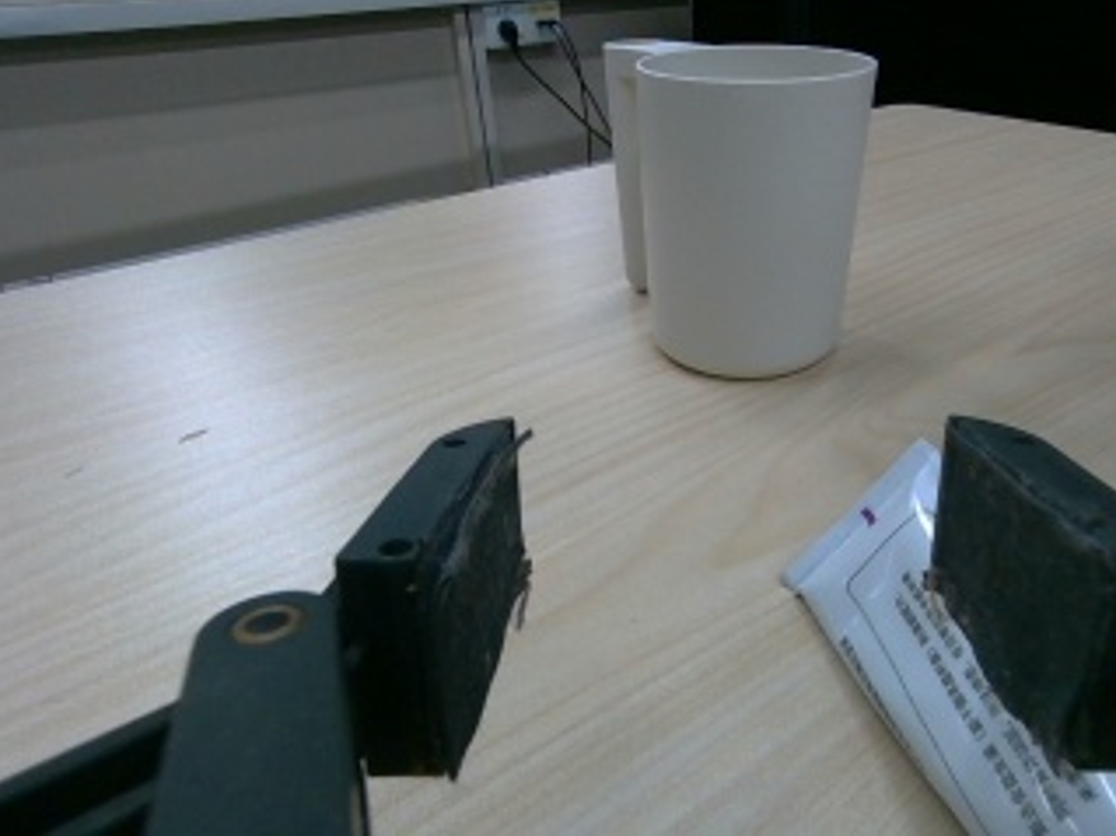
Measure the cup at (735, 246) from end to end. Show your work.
True span ≈ 11.5 cm
Endpoints: (731, 375), (742, 46)
Span in the image = √((742 − 731)² + (375 − 46)²) = 329 px
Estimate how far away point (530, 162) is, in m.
1.400
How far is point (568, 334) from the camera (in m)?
0.291
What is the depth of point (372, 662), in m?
0.069
